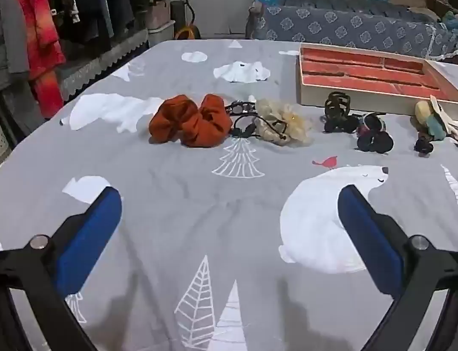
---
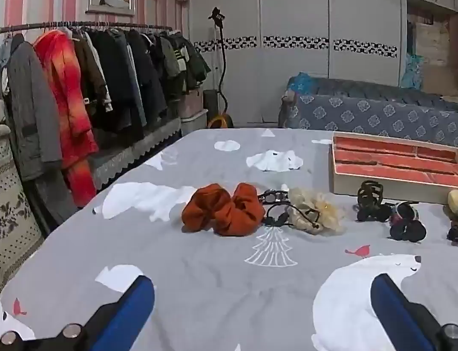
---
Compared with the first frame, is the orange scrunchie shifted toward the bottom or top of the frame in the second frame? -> bottom
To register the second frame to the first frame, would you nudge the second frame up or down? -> up
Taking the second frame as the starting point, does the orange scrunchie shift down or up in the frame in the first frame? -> up
